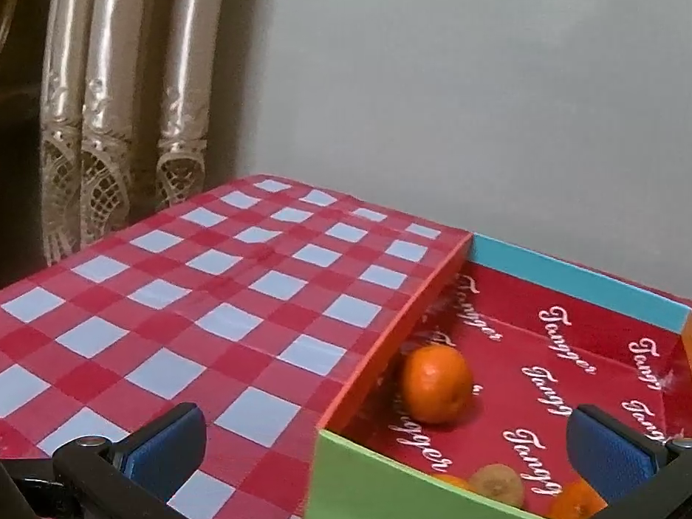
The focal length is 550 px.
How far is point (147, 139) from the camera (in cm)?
56.4
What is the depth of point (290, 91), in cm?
60.1
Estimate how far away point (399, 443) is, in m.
0.248
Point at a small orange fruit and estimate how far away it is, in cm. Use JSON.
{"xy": [435, 373], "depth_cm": 25.1}
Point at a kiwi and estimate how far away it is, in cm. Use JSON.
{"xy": [497, 483], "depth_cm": 20.3}
